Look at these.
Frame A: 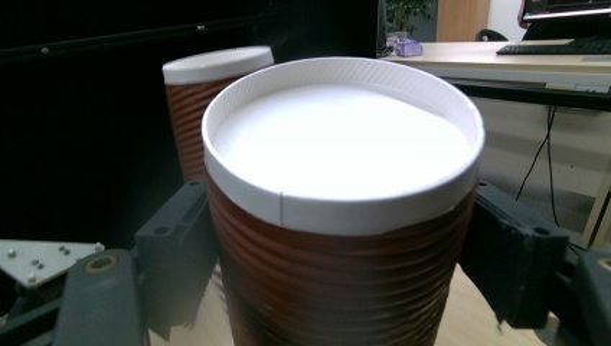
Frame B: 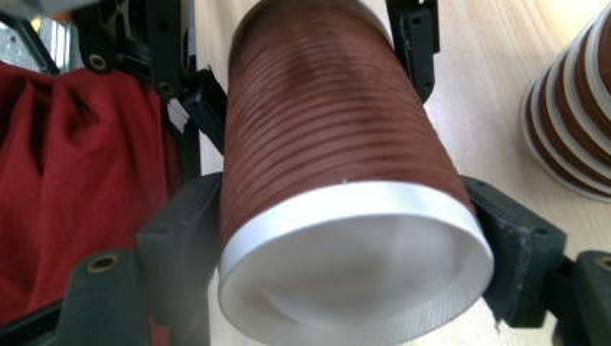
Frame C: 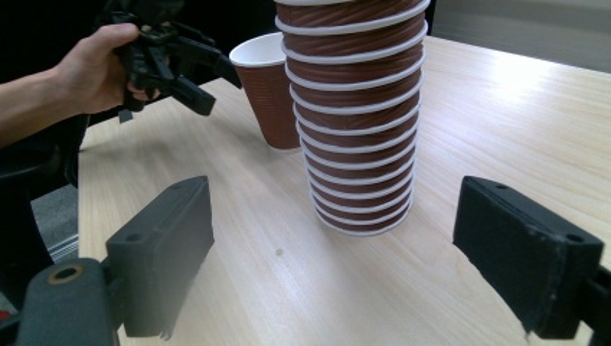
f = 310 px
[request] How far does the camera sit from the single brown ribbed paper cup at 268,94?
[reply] Approximately 1.0 feet.
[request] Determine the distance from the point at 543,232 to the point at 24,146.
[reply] Approximately 1.7 feet.
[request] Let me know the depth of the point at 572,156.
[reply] Approximately 0.9 feet.
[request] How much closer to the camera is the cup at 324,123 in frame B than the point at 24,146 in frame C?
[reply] 1.1 feet.
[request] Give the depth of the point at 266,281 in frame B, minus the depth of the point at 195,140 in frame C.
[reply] -1.1 feet.
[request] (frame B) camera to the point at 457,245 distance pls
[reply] Approximately 0.2 feet.
